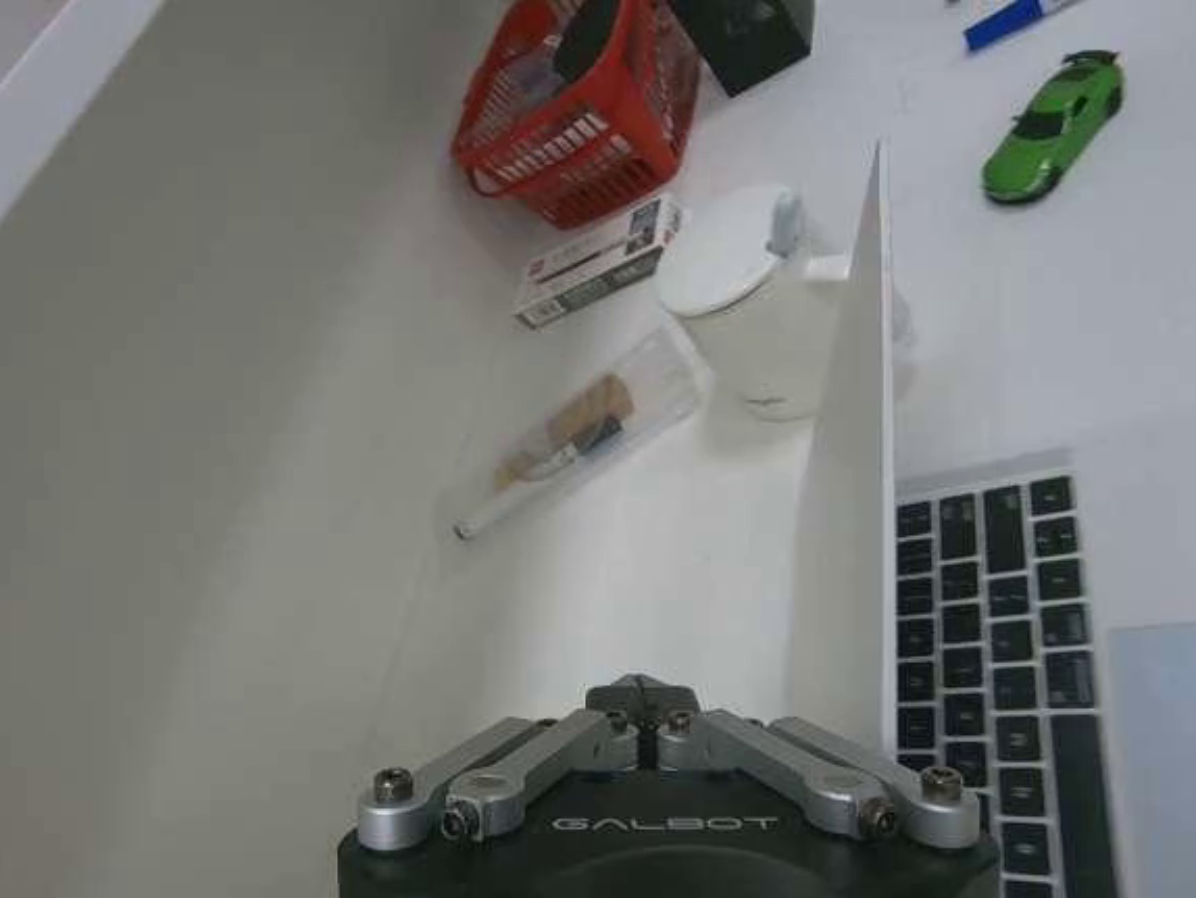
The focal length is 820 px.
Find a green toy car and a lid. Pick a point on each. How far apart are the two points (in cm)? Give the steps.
Green toy car: at (1053, 123), depth ≈ 40.7 cm
Lid: at (719, 255), depth ≈ 40.4 cm
Offset across the image ≈ 18.1 cm
Depth offset = 40.7 - 40.4 = 0.3 cm
Total distance = sqrt(offset across the image^2 + depth offset^2) = sqrt(18.1^2 + 0.3^2) = 18.1 cm
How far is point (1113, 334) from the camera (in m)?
0.357
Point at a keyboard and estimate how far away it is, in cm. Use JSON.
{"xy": [990, 628], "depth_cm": 32.2}
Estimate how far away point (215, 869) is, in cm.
46.5
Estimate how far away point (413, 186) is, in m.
0.663
